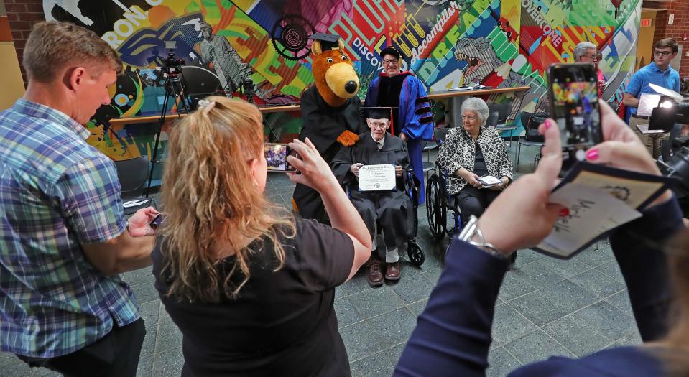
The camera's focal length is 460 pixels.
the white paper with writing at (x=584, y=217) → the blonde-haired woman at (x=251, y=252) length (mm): 675
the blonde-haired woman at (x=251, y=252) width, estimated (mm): 499
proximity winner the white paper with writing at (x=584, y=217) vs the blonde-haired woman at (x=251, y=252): white paper with writing
